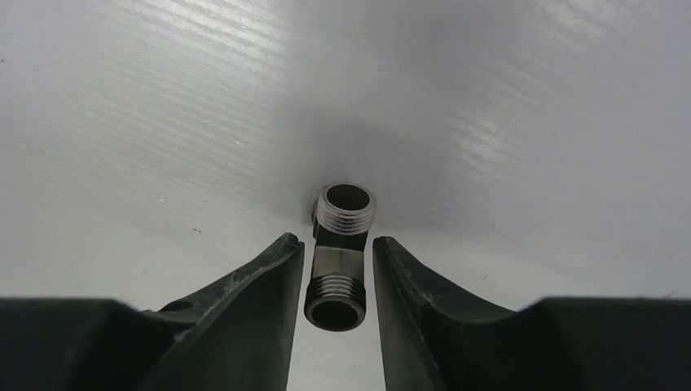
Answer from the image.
(1) What's the camera depth reading for the metal fitting located at (x=344, y=205)? Tell me briefly.
Solution: Roughly 13.8cm.
(2) how much do we shift the wrist sideways to center the fingers on the metal fitting located at (x=344, y=205)
Tell me briefly.
Solution: 0.3cm to the right, more or less.
